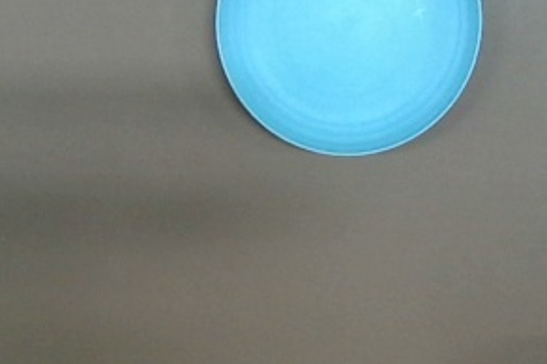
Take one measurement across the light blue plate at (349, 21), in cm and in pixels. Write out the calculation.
Physical span: about 20.3 cm
Edge pixels: (216, 21), (482, 21)
Span in the image = 482 - 216 = 266 px
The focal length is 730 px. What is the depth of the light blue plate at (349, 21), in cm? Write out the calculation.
Distance = focal length * physical span / span in the image = 730 * 20.3 / 266 = 55.7 cm
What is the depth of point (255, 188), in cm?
58.8
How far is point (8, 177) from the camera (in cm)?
58.9
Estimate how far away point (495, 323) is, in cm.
60.5
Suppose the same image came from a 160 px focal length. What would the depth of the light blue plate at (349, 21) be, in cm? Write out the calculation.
Distance = focal length * physical span / span in the image = 160 * 20.3 / 266 = 12.2 cm
